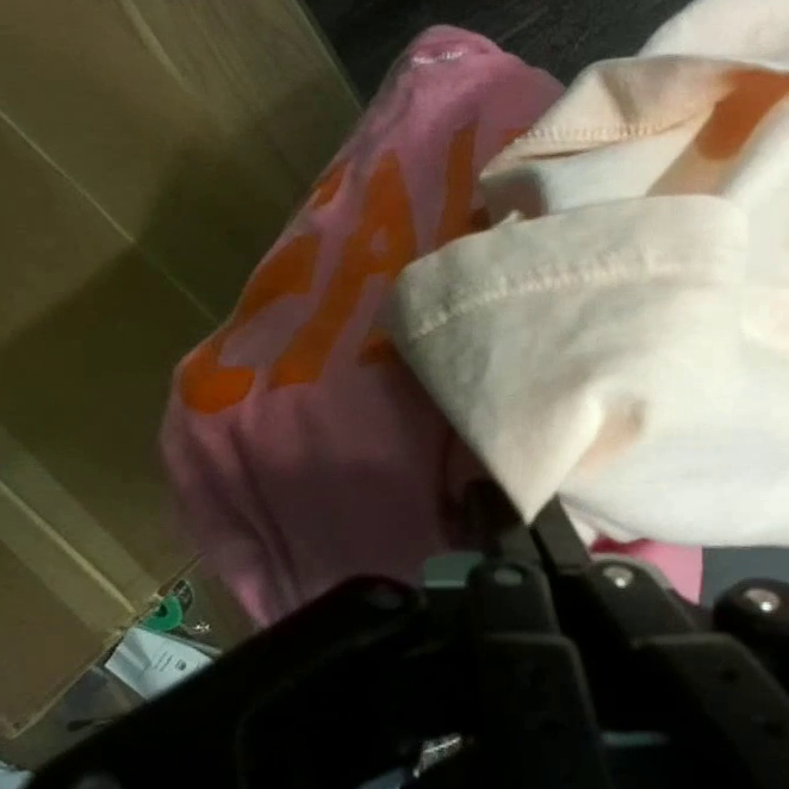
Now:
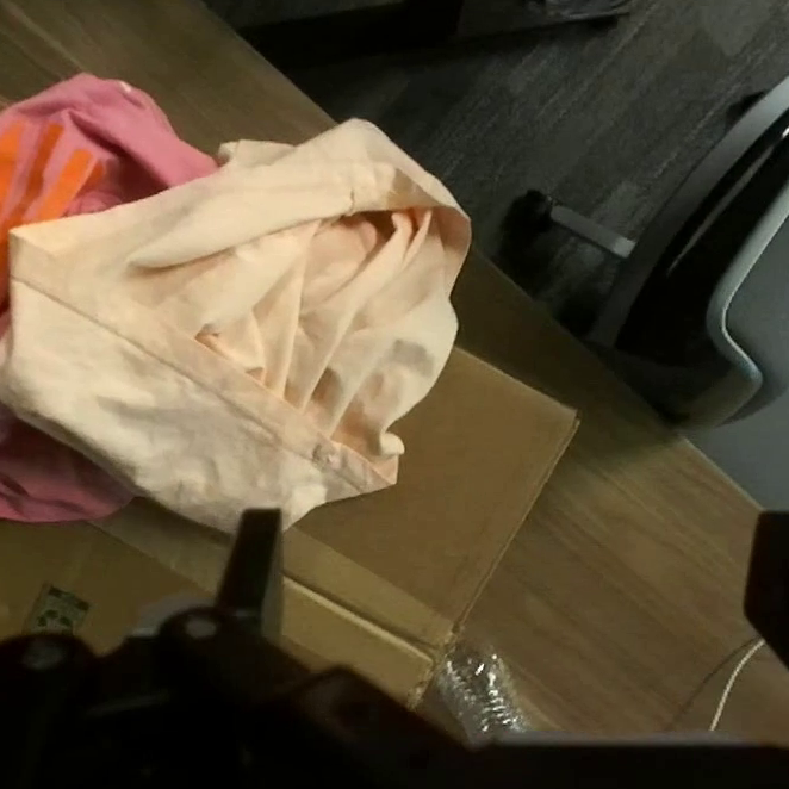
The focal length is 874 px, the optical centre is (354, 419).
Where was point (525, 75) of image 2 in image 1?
out of view
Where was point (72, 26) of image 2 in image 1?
out of view
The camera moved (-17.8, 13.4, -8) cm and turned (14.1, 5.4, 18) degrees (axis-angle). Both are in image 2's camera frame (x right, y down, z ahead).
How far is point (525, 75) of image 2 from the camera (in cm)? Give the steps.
In image 1: out of view, so can't triangulate
Estimated depth ≈ 147.4 cm
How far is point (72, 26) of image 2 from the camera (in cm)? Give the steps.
In image 1: out of view, so can't triangulate
Estimated depth ≈ 76.6 cm
